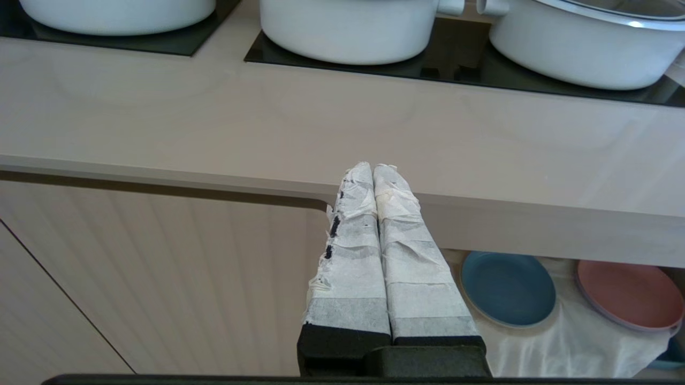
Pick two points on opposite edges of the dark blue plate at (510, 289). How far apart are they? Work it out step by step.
Actual size ≈ 18.9 cm
Endpoints: (463, 286), (555, 293)
Size in pixels = √((555 - 463)² + (293 - 286)²) = 92 px
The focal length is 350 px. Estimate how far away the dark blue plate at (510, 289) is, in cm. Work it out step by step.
Distance = focal length · actual size / size in pixels = 350 · 18.9 / 92 = 71.9 cm
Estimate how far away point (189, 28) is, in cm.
61.9
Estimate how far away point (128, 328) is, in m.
0.589
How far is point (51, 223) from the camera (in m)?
0.411
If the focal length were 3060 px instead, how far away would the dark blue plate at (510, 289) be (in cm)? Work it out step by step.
Distance = focal length · actual size / size in pixels = 3060 · 18.9 / 92 = 628.6 cm
